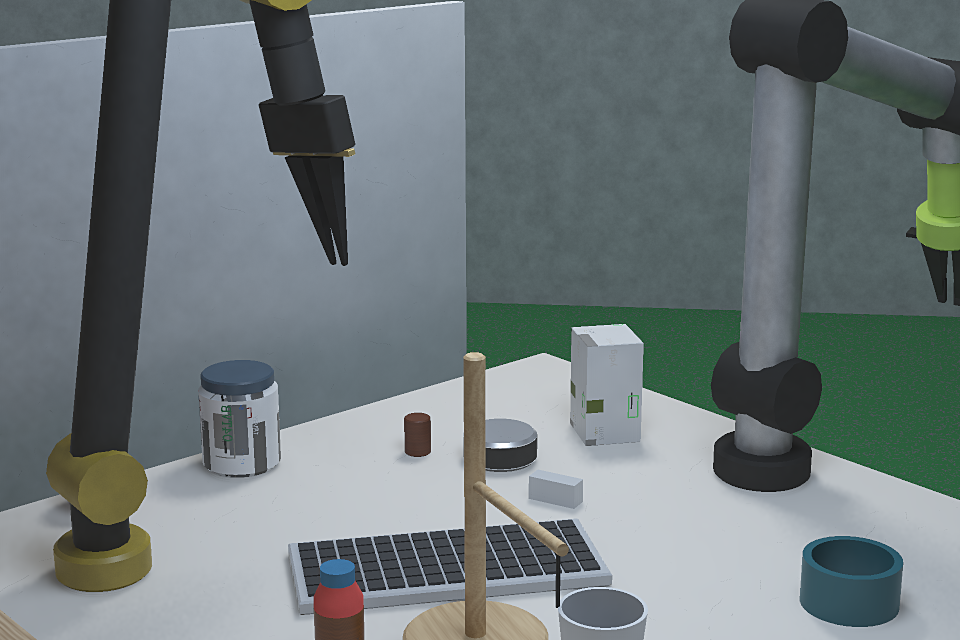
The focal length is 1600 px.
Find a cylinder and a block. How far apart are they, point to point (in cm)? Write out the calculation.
Cylinder: at (417, 434), depth ≈ 183.9 cm
Block: at (556, 489), depth ≈ 171.5 cm
Offset across the image ≈ 16.2 cm
Depth offset = 183.9 - 171.5 = 12.4 cm
Total distance = sqrt(offset across the image^2 + depth offset^2) = sqrt(16.2^2 + 12.4^2) = 20.4 cm
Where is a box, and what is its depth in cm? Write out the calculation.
Position in the image: (606, 384)
Edge pixels: (605, 444), (607, 325)
Size in the image = sqrt((607 - 605)^2 + (444 - 325)^2) = 119 px
True size ≈ 14.1 cm
Depth = focal length * true size / size in the image = 1600 * 14.1 / 119 = 189.6 cm
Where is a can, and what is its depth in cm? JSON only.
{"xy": [509, 445], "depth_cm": 179.6}
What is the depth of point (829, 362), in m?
4.356
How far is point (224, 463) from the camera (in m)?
1.784
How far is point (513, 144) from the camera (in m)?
4.736
